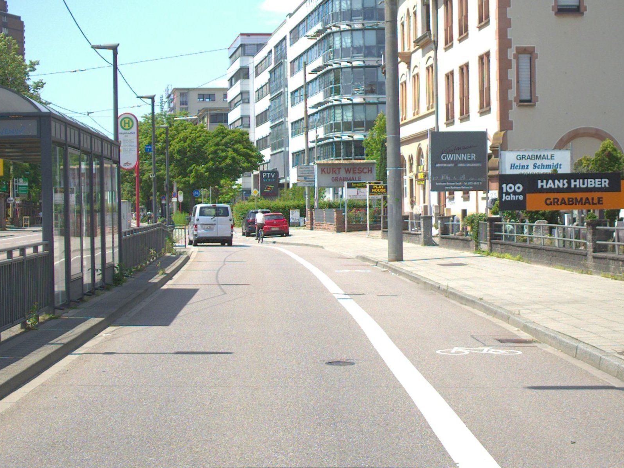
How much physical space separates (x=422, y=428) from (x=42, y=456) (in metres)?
2.69

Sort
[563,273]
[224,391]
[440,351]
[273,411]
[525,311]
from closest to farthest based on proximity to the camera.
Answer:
[273,411]
[224,391]
[440,351]
[525,311]
[563,273]

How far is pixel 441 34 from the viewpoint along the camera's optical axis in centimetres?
6148

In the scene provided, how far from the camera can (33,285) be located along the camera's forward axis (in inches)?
600

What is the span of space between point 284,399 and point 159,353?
3520mm

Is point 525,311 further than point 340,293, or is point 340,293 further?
point 340,293

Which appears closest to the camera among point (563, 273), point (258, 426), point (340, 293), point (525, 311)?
point (258, 426)

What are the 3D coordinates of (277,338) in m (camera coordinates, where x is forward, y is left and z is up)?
(15.47, 0.40, -1.20)

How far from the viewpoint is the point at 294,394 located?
10.8m

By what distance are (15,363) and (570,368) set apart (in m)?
5.15

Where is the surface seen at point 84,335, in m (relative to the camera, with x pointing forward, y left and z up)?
(14.52, 2.47, -1.10)

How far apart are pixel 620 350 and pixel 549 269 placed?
14.1 metres

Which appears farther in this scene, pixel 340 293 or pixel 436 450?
pixel 340 293

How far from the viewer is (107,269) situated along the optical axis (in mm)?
21255

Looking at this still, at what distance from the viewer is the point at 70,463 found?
7.94 m

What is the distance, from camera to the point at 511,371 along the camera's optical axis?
40.7 feet

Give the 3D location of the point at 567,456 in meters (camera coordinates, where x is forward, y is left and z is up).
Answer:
(8.22, -1.57, -1.35)

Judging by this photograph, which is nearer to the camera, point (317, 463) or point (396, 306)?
point (317, 463)

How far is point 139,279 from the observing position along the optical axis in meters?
25.2

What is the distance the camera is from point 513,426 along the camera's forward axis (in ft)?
30.8

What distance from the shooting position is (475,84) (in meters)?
56.2

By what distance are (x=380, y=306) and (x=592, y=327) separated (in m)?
5.44

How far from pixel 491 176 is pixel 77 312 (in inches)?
1325
